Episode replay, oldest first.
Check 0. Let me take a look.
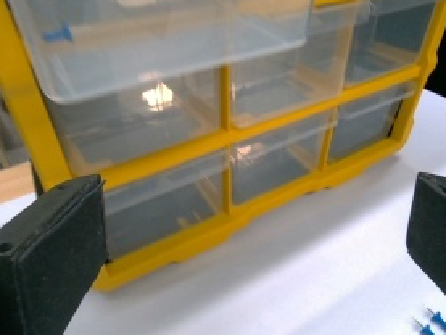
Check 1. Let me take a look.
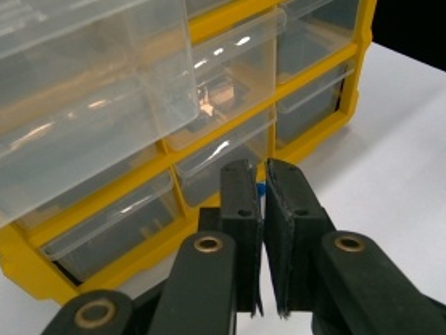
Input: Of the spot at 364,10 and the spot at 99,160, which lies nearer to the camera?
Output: the spot at 99,160
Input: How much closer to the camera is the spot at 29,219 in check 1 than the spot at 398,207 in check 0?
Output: 13.1 cm
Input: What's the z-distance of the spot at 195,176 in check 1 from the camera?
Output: about 33.5 cm
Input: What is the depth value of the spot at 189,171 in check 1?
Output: about 30.4 cm
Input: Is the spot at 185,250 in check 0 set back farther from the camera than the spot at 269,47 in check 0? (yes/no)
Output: yes
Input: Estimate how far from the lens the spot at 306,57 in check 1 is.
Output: about 33.3 cm
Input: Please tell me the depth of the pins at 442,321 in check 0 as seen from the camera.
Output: about 27.2 cm
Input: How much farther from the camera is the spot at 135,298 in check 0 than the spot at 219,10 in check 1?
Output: 5.1 cm
